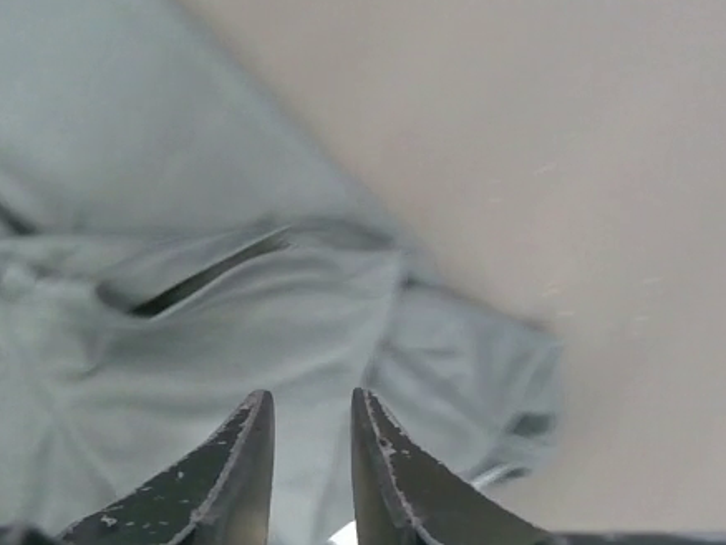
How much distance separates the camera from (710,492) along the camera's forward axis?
0.330 metres

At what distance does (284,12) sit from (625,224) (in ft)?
0.599

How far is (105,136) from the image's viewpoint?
25.2cm

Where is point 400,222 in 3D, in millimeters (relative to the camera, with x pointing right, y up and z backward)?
(16, 21, -285)

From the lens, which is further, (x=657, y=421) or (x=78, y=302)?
(x=657, y=421)

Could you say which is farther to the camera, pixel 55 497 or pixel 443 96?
pixel 443 96

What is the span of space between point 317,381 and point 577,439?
0.131m

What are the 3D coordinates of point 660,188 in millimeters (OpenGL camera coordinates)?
(141, 40, -319)

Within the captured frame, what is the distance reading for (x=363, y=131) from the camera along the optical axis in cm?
28.0

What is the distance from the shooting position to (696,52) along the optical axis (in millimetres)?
324

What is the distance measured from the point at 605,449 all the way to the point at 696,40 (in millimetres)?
200

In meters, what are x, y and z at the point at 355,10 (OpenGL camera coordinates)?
(-0.004, 0.109, -0.279)

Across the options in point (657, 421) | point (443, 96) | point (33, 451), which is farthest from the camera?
point (657, 421)

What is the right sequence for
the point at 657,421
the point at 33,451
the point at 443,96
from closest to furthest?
the point at 33,451
the point at 443,96
the point at 657,421

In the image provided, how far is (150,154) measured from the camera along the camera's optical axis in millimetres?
256

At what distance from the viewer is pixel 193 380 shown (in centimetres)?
26.0

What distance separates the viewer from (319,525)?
0.275 m

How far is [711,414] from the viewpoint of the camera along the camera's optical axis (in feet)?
1.081

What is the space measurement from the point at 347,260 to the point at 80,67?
130 mm

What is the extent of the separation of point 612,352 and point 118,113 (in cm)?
24.5

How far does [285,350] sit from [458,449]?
91 millimetres

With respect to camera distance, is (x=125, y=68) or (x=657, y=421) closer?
(x=125, y=68)

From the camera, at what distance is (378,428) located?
0.375ft
